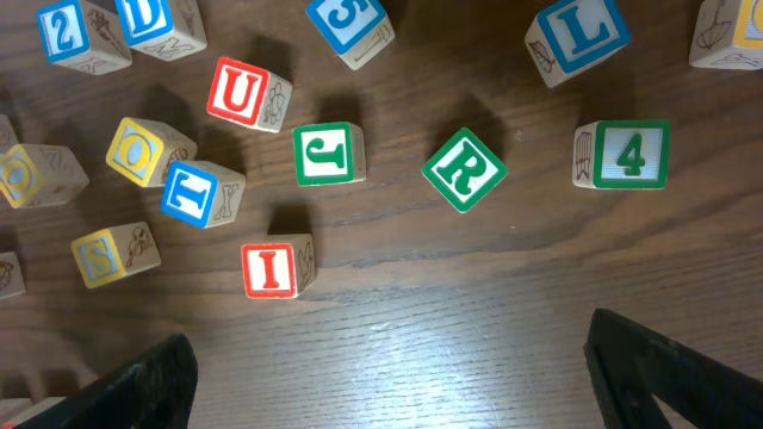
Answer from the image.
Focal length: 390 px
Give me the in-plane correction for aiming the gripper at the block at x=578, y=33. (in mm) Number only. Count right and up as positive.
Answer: [+87, +73]
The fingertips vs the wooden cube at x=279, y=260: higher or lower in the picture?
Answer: lower
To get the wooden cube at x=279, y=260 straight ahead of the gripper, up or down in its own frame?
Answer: down
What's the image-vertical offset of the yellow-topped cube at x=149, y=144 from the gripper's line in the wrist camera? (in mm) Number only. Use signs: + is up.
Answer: +18
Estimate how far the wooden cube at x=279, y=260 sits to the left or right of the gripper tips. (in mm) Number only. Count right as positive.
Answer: -52
